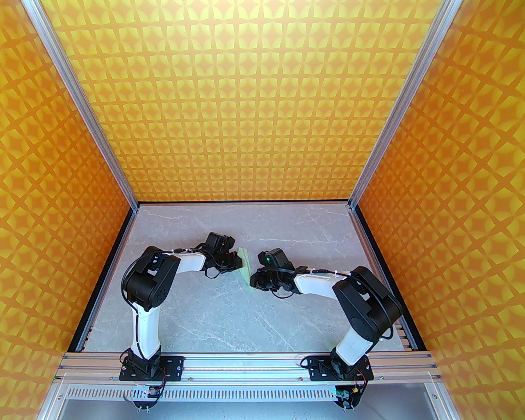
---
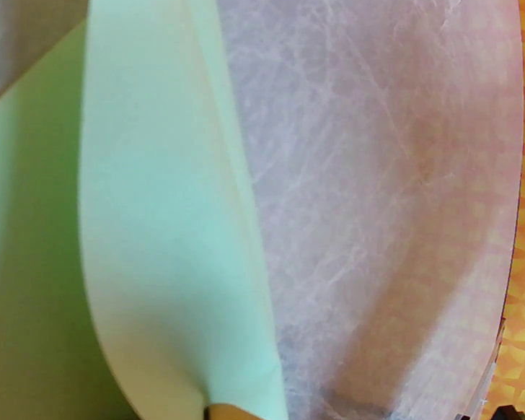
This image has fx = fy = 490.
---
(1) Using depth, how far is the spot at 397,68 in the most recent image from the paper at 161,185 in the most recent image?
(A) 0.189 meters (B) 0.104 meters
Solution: (B)
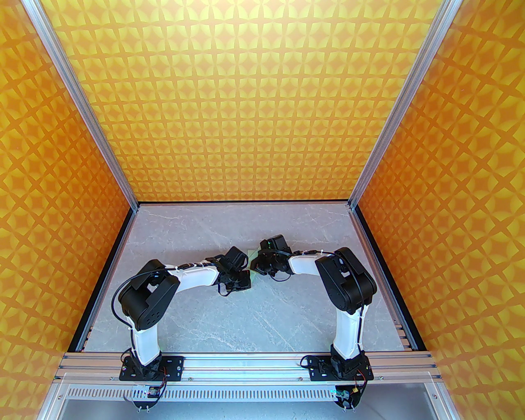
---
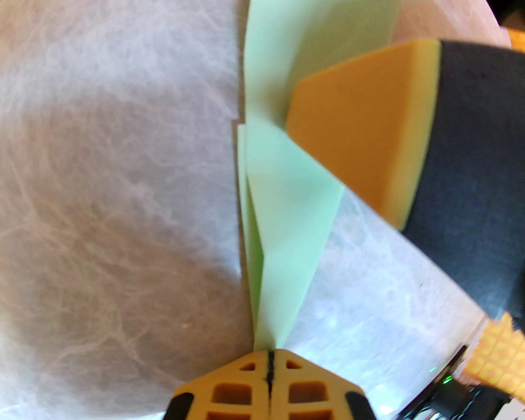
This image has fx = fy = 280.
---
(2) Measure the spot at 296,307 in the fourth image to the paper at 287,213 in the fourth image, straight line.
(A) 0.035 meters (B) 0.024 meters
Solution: (A)
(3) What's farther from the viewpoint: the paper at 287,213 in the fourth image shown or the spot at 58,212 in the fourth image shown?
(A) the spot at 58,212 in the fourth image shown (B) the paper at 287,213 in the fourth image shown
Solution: (B)
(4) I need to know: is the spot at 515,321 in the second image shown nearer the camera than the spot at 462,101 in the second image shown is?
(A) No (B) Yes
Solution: (A)
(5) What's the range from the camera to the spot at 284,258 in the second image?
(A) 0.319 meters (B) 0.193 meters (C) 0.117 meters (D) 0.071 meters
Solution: (C)
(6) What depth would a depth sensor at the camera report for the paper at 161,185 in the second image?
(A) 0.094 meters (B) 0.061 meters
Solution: (A)
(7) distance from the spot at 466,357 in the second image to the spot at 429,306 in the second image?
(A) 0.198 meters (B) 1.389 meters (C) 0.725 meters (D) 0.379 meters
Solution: (A)
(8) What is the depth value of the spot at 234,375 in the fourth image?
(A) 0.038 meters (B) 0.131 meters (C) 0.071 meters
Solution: (C)
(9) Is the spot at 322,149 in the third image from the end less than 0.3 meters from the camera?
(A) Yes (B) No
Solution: (A)
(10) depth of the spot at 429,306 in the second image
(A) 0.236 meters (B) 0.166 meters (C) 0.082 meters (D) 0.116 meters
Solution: (A)
